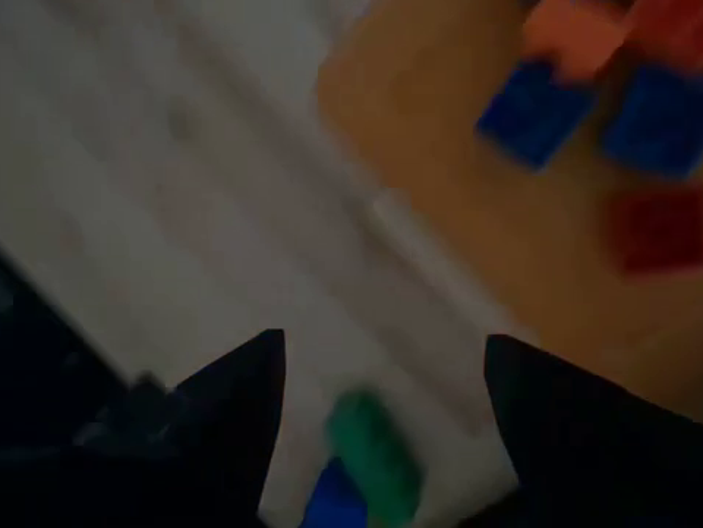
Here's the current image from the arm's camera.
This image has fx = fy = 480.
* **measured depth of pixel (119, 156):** 264 mm
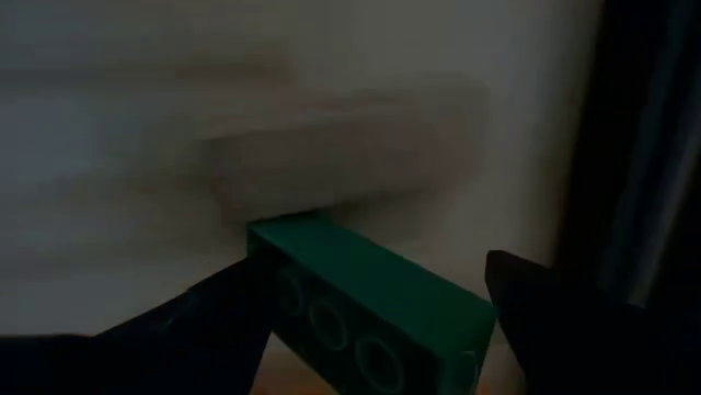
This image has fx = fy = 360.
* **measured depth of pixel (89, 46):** 80 mm
